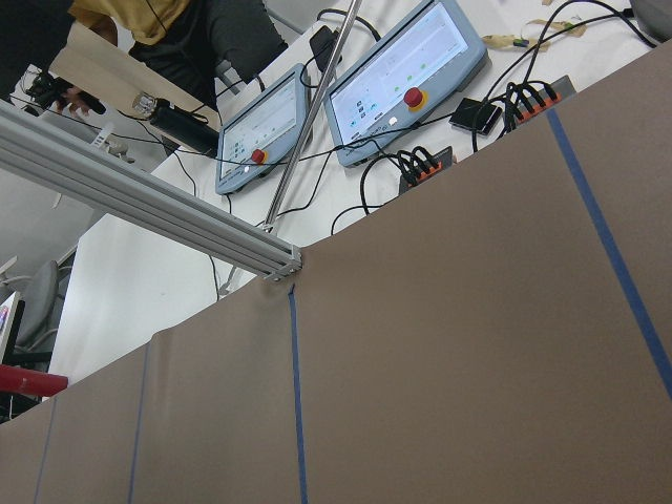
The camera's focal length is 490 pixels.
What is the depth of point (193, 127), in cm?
119.5
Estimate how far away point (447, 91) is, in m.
0.735
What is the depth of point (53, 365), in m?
1.498
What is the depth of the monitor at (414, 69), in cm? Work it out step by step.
Real span ≈ 29.0 cm
Edge pixels: (335, 142), (468, 21)
Span in pixels = sqrt((468 - 335)^2 + (142 - 21)^2) = 180 px
Distance from the camera = focal length * real span / span in pixels = 490 * 29.0 / 180 = 78.9 cm
